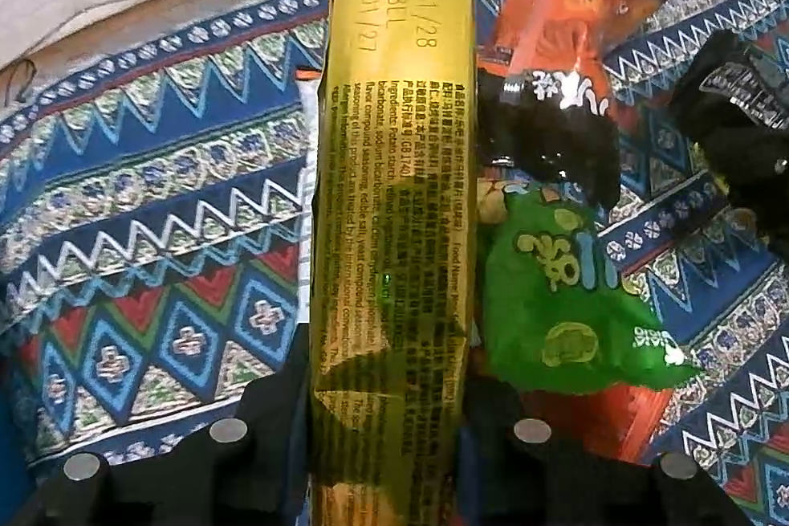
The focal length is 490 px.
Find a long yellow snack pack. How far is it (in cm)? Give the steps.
Position in the image: (396, 167)
Endpoints: (310, 291), (472, 296)
Size in pixels = sqrt((472 - 310)^2 + (296 - 291)^2) = 162 px
True size: about 3.0 cm
Depth = focal length * true size / size in pixels = 490 * 3.0 / 162 = 9.1 cm
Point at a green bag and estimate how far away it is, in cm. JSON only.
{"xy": [564, 303], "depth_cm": 14.0}
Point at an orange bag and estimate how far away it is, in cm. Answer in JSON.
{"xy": [564, 22], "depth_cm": 20.3}
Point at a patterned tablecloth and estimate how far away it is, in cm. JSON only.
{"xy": [139, 231], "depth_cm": 21.8}
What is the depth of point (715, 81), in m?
0.15
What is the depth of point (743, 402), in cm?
18.4
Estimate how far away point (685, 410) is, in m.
0.19
